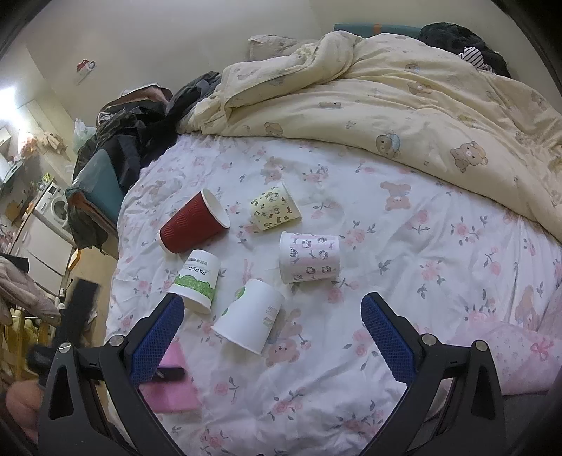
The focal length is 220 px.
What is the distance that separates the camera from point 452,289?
18.6cm

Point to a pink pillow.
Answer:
(509, 354)

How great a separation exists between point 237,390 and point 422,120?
51.9 cm

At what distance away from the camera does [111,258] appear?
52.37 inches

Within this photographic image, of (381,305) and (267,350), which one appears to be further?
(267,350)

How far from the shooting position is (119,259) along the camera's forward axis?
0.422 m

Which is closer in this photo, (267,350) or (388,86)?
(267,350)

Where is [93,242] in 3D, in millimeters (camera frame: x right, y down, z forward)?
(-823, 44, 745)

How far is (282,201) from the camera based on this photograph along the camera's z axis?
1.048ft

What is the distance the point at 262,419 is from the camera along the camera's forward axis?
0.596ft

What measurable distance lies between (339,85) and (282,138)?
0.223 metres

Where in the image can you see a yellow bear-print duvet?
(404, 101)

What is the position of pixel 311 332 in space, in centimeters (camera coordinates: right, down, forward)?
(4.7, 11.9, 23.8)

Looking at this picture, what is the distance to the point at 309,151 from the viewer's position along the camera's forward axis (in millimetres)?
427

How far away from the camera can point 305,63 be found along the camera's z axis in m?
0.432

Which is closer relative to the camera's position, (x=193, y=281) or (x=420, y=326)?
(x=420, y=326)

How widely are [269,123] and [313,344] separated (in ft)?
1.561

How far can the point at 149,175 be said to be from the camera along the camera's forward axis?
64.0 centimetres

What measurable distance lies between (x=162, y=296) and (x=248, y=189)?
0.273m
